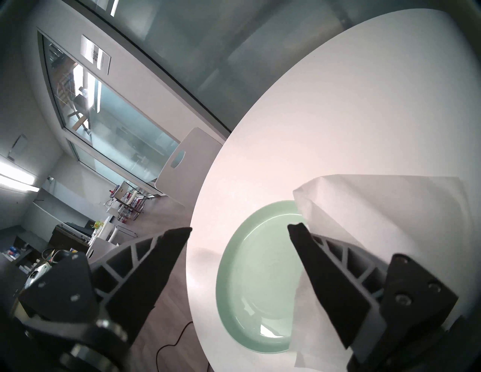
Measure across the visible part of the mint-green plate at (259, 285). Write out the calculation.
Physical size ≈ 18.7 cm
Edges: (246, 347), (272, 203)
Size in pixels = √((272 - 246)² + (347 - 203)²) = 146 px
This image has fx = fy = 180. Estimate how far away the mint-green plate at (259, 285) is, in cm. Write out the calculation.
Depth = focal length · physical size / size in pixels = 180 · 18.7 / 146 = 23.1 cm
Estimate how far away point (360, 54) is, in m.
0.378
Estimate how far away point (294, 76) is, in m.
0.578
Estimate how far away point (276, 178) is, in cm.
34.8
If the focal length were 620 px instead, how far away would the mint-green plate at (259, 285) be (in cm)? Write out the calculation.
Depth = focal length · physical size / size in pixels = 620 · 18.7 / 146 = 79.4 cm
